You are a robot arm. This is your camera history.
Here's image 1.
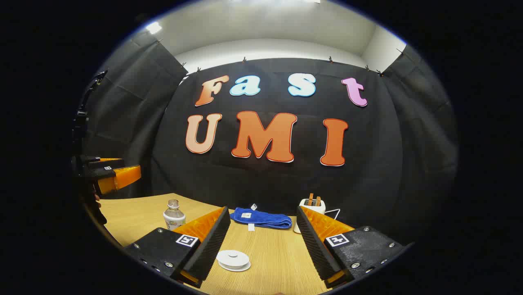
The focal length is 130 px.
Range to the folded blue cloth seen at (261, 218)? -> 57.8 cm
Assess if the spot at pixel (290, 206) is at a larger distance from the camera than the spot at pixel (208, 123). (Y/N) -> N
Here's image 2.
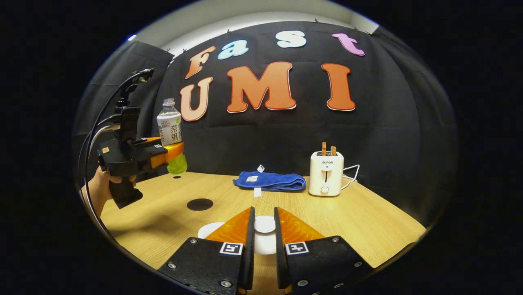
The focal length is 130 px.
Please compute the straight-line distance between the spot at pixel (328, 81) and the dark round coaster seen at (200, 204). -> 79.5 cm
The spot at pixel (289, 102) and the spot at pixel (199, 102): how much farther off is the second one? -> 12.6 cm
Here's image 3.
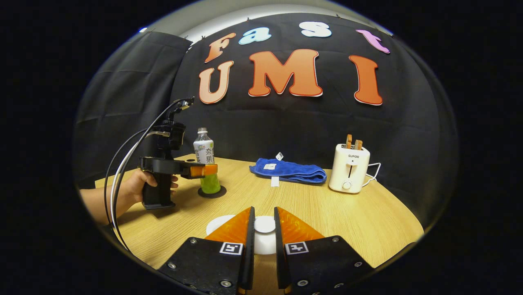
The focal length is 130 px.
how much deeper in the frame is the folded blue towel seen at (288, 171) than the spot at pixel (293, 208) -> 20.7 cm
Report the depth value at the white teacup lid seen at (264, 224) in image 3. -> 11.1 cm
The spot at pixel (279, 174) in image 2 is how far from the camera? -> 65.8 cm
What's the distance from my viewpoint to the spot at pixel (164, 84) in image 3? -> 70.9 cm
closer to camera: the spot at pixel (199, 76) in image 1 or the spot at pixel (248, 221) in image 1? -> the spot at pixel (248, 221) in image 1
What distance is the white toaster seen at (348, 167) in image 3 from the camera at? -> 32.0 cm
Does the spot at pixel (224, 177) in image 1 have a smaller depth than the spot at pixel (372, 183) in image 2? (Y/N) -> N
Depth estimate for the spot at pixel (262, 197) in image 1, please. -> 69.8 cm
